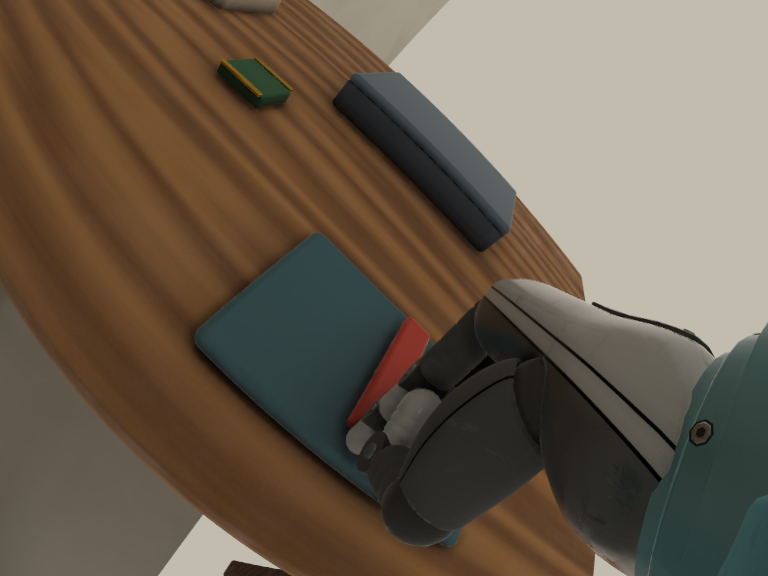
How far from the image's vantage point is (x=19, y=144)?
138 millimetres

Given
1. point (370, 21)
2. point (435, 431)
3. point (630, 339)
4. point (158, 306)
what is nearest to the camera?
point (630, 339)

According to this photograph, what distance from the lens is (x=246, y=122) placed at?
280 millimetres

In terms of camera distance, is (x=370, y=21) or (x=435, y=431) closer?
(x=435, y=431)

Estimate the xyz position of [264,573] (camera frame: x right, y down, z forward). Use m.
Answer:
(-0.215, 0.514, 0.546)

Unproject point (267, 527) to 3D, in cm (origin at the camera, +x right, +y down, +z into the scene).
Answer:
(-5.0, 10.4, 14.1)

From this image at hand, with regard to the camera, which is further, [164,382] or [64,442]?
[64,442]

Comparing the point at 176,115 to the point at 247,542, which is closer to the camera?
the point at 247,542

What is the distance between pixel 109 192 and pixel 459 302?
28.1 cm

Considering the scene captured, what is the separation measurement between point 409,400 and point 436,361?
0.061ft

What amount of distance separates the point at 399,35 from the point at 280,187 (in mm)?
2100

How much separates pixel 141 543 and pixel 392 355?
0.817 meters

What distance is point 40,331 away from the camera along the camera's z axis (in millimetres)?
124

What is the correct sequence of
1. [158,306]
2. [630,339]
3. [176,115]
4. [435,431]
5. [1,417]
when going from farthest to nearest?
1. [1,417]
2. [176,115]
3. [158,306]
4. [435,431]
5. [630,339]

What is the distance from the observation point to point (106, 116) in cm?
18.9

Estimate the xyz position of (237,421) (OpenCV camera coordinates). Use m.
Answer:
(-0.066, 0.060, 0.160)

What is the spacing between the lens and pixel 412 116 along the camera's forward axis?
0.394m

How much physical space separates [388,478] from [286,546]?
0.082 meters

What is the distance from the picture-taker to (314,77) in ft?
1.343

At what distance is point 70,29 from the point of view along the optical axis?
19.5cm

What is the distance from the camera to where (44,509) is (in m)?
0.483

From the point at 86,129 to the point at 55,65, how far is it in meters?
0.081

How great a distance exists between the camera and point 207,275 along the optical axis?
19.0cm
